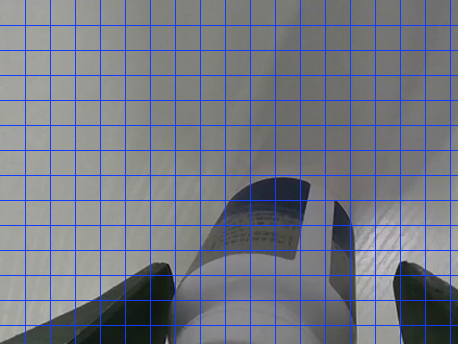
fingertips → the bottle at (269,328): 48 mm
